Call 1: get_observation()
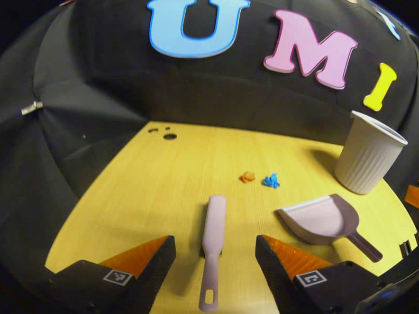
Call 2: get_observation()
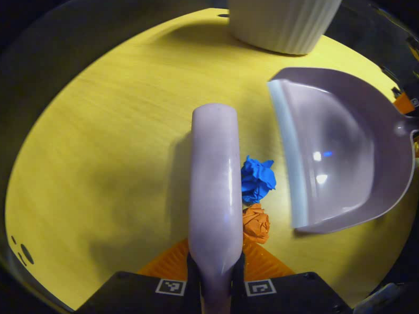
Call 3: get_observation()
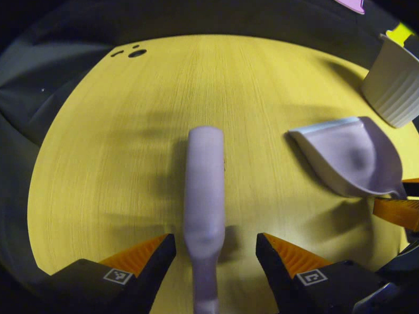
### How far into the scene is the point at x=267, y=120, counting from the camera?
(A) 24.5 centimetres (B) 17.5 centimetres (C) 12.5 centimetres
A

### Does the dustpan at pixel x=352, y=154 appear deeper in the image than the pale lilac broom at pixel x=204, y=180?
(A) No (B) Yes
B

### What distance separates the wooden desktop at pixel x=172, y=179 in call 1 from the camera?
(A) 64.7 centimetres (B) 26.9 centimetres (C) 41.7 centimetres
C

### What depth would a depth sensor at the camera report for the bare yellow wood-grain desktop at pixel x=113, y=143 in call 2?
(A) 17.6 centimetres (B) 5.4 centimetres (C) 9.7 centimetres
A

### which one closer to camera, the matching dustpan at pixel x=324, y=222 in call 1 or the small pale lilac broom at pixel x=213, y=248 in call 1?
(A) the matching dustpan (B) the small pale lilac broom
B

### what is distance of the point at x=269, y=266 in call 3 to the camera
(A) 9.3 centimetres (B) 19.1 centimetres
A

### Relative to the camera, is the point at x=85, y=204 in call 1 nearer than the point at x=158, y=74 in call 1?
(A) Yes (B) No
A

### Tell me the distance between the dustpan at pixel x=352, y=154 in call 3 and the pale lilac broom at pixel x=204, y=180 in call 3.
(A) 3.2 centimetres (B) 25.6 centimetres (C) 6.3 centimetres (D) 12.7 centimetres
B

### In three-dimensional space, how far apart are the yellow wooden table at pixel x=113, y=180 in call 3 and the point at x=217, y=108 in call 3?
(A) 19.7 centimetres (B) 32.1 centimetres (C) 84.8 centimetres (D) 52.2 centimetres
A

